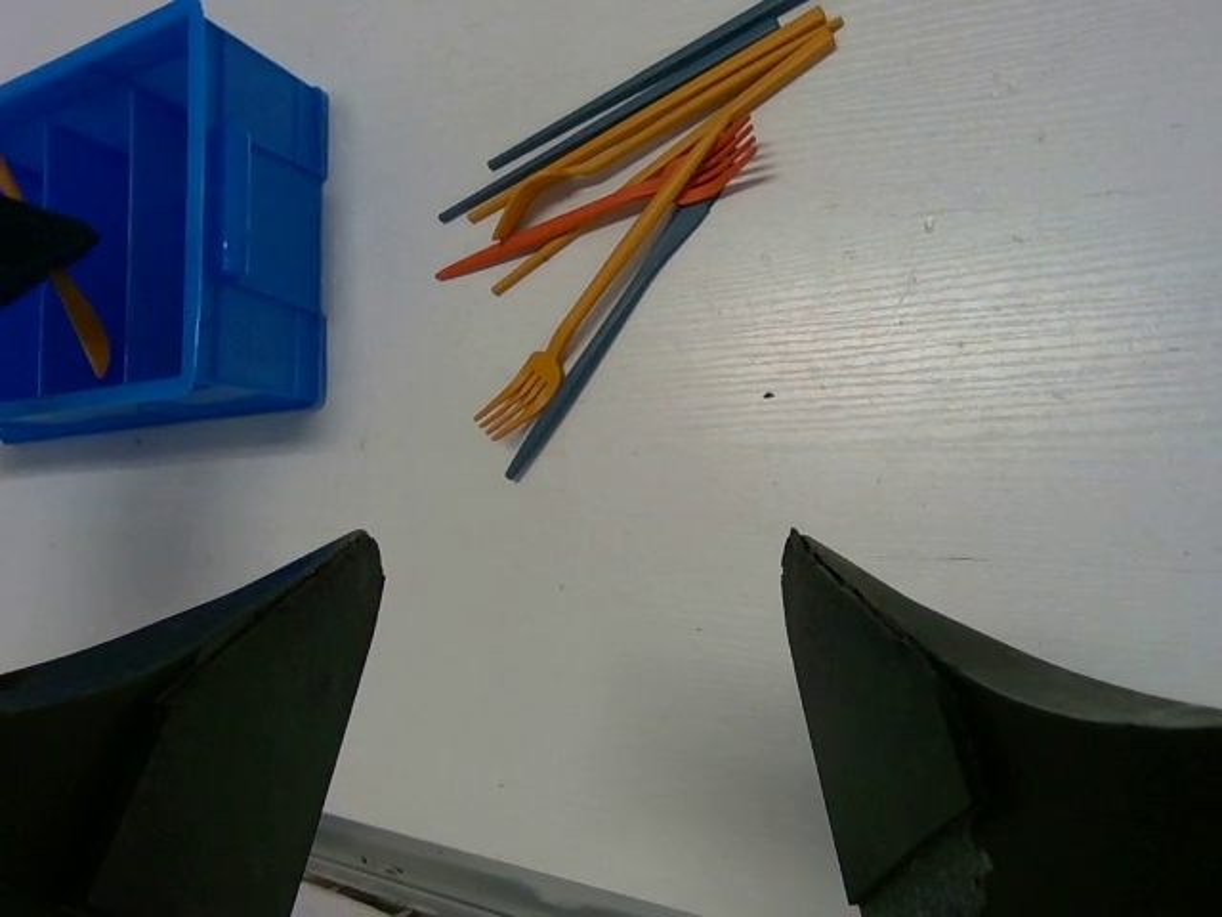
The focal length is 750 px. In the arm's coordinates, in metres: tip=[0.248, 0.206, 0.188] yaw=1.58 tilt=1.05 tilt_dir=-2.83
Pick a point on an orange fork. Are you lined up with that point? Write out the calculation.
Orange fork: at (571, 316)
Going straight down, the gripper lands at: (791, 548)
Error right in the picture: about -0.096 m
Error up in the picture: about 0.104 m
Picture right, in the arm's axes = (cos(yaw), sin(yaw)) = (cos(1.58), sin(1.58)) = (-0.009, 1.000)
Picture up, in the arm's axes = (-sin(yaw), cos(yaw)) = (-1.000, -0.009)
Move = error right * picture right + error up * picture up = -0.096 * (-0.009, 1.000) + 0.104 * (-1.000, -0.009) = (-0.103, -0.097) m
Target = tip + move = (0.248, 0.206) + (-0.103, -0.097) = (0.145, 0.109) m
Distance to move = sqrt((-0.103)^2 + (-0.097)^2) = 0.141 m
Lined up (within 0.02 m)? 0.141 >= 0.02, so no
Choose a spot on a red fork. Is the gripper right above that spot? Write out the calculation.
Red fork: at (611, 209)
Going straight down, the gripper lands at: (791, 548)
Error right in the picture: about -0.077 m
Error up in the picture: about 0.153 m
Picture right, in the arm's axes = (cos(yaw), sin(yaw)) = (cos(1.58), sin(1.58)) = (-0.009, 1.000)
Picture up, in the arm's axes = (-sin(yaw), cos(yaw)) = (-1.000, -0.009)
Move = error right * picture right + error up * picture up = -0.077 * (-0.009, 1.000) + 0.153 * (-1.000, -0.009) = (-0.152, -0.078) m
Target = tip + move = (0.248, 0.206) + (-0.152, -0.078) = (0.096, 0.128) m
Distance to move = sqrt((-0.152)^2 + (-0.078)^2) = 0.171 m
Lined up (within 0.02 m)? 0.171 >= 0.02, so no
